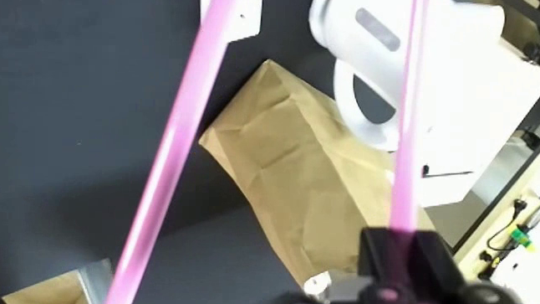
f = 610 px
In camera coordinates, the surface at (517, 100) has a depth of 64.3in.
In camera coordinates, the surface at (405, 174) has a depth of 6.3in.
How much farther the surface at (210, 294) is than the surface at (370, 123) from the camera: 6.3in.
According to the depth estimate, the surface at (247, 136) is 27.7in from the camera.
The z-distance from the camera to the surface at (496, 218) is 70.6in.
